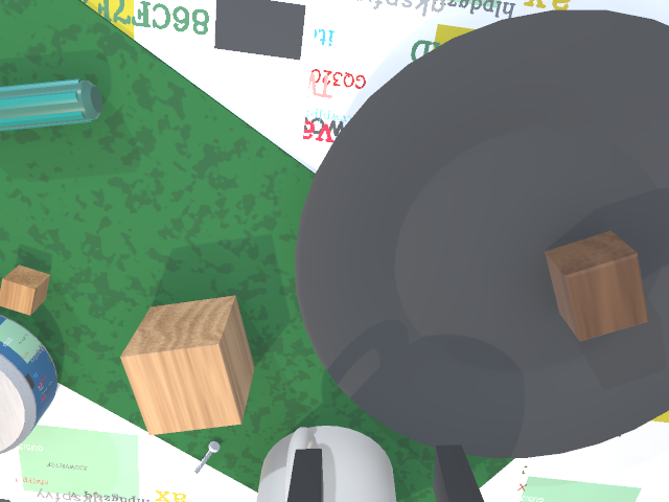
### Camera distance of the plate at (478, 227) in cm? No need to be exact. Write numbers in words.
thirty centimetres

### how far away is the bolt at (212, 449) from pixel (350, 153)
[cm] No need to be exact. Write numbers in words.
twenty-one centimetres

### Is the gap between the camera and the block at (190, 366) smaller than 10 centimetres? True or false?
false

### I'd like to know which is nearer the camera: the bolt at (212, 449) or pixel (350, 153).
pixel (350, 153)

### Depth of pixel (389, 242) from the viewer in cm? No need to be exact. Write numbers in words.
thirty centimetres

